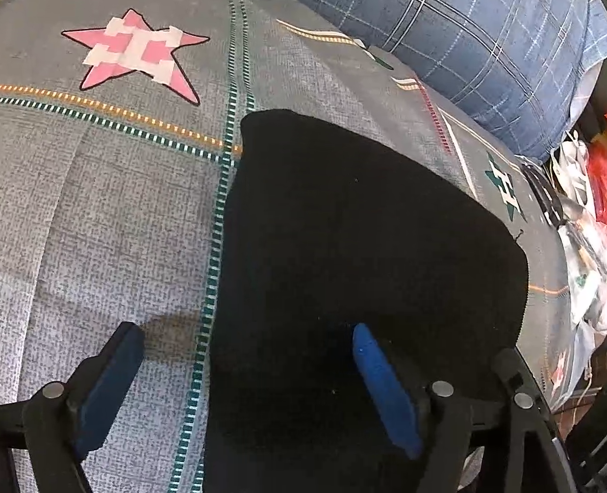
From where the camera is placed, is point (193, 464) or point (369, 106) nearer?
point (193, 464)

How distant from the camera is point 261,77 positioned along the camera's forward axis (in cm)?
18.2

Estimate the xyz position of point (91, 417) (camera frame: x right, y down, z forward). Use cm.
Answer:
(-5.3, 4.6, 5.9)

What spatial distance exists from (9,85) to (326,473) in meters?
0.257

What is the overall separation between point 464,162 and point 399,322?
221mm

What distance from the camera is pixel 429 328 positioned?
0.149 m

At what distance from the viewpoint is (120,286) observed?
0.108 meters

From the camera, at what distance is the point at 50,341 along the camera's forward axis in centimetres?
8.7

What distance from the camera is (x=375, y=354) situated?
0.104 m

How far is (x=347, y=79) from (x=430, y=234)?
0.479ft

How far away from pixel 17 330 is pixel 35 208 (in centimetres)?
5.3

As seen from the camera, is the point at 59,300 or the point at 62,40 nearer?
the point at 59,300

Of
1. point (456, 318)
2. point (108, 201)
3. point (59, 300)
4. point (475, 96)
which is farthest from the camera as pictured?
point (475, 96)

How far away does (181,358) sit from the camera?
113 millimetres

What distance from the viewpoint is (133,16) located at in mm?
155

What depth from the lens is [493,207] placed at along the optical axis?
292 millimetres

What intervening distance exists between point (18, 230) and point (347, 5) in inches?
15.88

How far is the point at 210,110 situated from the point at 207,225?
0.224 ft

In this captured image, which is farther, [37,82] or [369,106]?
[369,106]

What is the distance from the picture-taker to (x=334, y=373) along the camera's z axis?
0.126 m

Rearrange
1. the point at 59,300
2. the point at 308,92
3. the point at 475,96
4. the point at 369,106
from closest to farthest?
the point at 59,300
the point at 308,92
the point at 369,106
the point at 475,96

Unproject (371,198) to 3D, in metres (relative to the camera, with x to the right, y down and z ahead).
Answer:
(0.036, -0.025, 0.162)

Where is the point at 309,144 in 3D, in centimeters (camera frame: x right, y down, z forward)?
(0.4, -5.4, 16.0)
